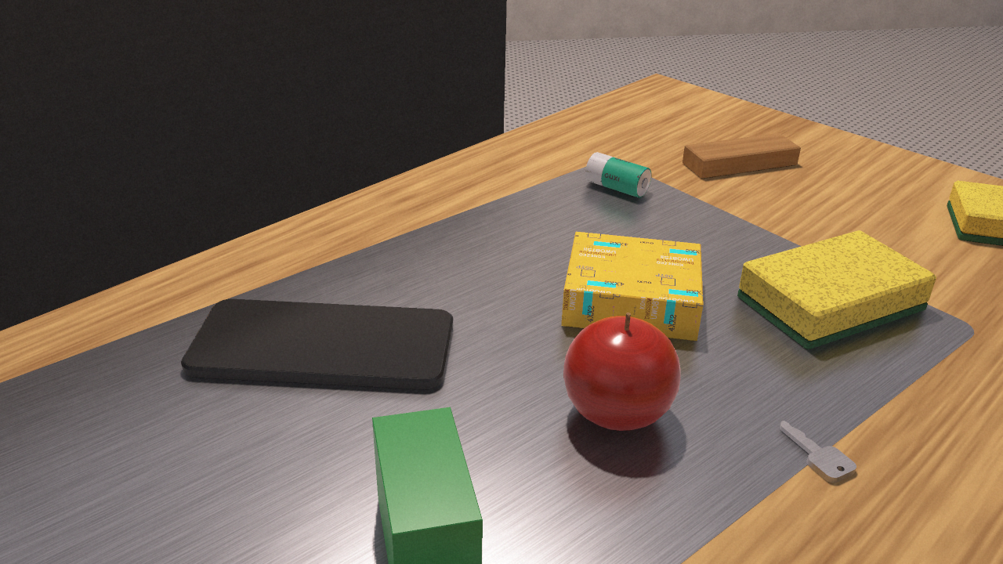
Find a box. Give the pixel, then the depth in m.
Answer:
(635, 283), 0.585 m

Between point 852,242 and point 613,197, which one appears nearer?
point 852,242

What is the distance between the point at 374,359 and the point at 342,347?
2.4 cm

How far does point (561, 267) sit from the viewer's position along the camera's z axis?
65.6 centimetres

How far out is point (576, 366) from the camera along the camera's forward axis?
486 mm

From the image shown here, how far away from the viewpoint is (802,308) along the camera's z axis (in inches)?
22.44

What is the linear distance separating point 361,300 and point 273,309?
0.060 m

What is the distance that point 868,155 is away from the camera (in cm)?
83.6

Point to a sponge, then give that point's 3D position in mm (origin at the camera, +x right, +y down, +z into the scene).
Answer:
[834,288], at (218, 4, 586)

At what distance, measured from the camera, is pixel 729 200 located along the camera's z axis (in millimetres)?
752

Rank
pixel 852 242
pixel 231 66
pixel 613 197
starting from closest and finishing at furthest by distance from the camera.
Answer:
pixel 852 242 < pixel 613 197 < pixel 231 66

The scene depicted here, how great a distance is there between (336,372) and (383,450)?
0.133 meters

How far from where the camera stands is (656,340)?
0.485 metres

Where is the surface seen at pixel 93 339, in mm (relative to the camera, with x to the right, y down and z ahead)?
(-259, 37, 570)

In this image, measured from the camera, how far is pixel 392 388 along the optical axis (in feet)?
1.755

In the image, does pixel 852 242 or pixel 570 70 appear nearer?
pixel 852 242

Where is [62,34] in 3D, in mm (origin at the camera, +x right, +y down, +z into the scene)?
(-377, -212, 771)

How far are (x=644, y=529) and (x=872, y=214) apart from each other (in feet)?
1.356

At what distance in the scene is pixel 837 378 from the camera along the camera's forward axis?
552mm
